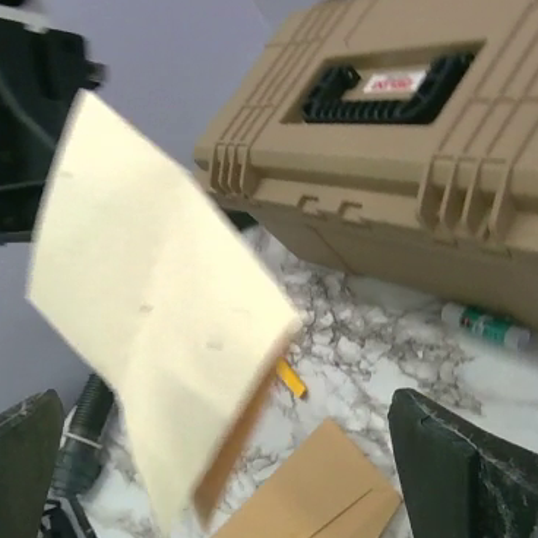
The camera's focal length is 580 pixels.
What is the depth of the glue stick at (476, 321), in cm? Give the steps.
Real span ≈ 8.2 cm
Edge pixels: (444, 309), (528, 342)
Span in the image = √((528 - 444)² + (342 - 309)²) = 90 px
Depth = focal length · real span / span in the image = 580 · 8.2 / 90 = 52.8 cm
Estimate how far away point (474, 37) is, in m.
0.41
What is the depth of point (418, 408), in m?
0.12
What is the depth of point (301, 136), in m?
0.48
